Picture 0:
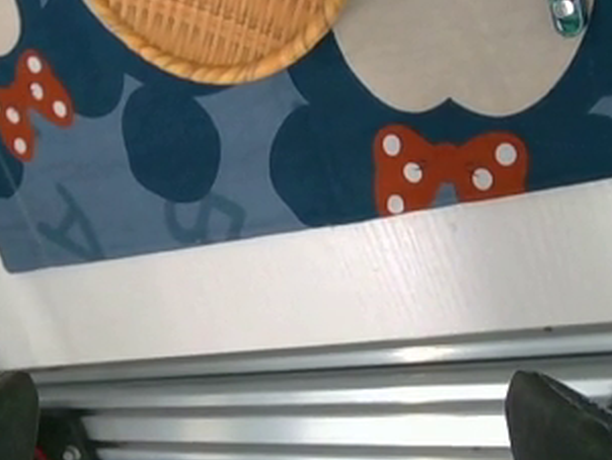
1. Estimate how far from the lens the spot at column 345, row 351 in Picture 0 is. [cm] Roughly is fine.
45
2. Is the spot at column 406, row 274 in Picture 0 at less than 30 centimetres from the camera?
No
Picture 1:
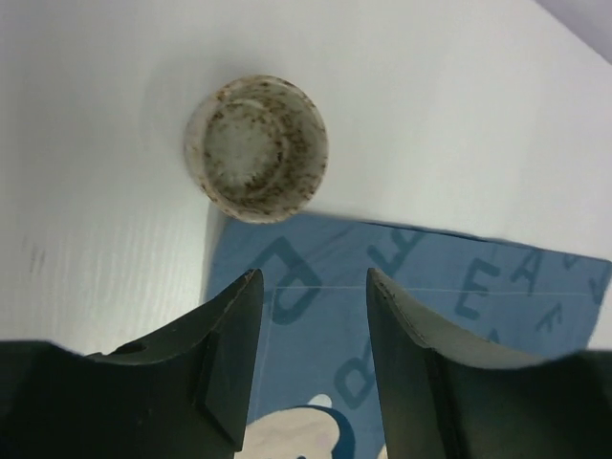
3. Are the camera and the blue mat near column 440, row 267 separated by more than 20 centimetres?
Yes
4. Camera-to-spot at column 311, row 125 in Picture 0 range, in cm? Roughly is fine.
40
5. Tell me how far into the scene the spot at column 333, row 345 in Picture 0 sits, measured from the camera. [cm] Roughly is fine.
46
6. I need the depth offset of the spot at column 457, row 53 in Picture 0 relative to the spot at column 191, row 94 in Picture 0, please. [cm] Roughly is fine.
-8
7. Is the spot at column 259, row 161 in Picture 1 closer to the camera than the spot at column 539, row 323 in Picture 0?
Yes
